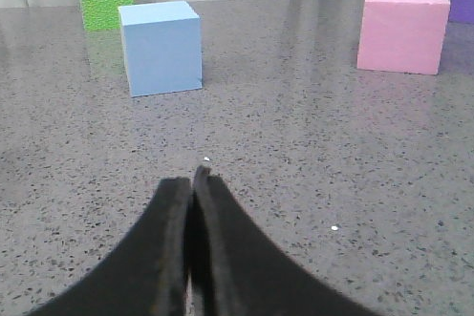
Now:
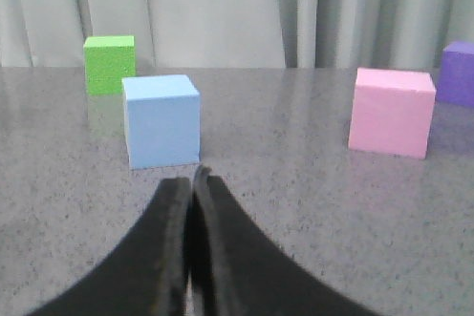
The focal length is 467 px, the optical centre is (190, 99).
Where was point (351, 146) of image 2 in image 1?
[359, 66]
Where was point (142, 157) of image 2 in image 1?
[143, 84]
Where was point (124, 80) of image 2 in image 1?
[121, 8]
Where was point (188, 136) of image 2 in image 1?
[190, 61]
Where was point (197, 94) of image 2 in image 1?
[197, 18]
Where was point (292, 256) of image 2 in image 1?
[300, 168]
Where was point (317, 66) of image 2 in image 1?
out of view
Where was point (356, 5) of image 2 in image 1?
out of view
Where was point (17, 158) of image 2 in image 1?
[15, 91]
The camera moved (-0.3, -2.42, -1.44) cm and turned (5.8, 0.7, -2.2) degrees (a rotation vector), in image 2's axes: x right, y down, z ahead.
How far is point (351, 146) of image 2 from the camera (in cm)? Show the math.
Same point in image 1: (359, 66)
Lens distortion: small
Without the rotation = (359, 66) rotated by (-5.8, -0.7, 2.2) degrees = (353, 120)
Disparity in y = 120 - 146 = -26 px
Pixels from centre = 120 - 99 = 21 px
Depth = (focal length × move down - pixels from centre × move ahead) / disparity = (467 × (-2.42) - 21 × (-1.44)) / (-26) = (-1130.14 - (-30.24)) / (-26) = -1099.9 / (-26) = 42.3 cm
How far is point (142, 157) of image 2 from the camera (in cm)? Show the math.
Same point in image 1: (143, 84)
Lens distortion: small
Without the rotation = (143, 84) rotated by (-5.8, -0.7, 2.2) degrees = (137, 129)
Disparity in y = 129 - 157 = -28 px
Pixels from centre = 129 - 99 = 30 px
Depth = (focal length × move down - pixels from centre × move ahead) / disparity = (467 × (-2.42) - 30 × (-1.44)) / (-28) = (-1130.14 - (-43.2)) / (-28) = -1086.94 / (-28) = 38.8 cm
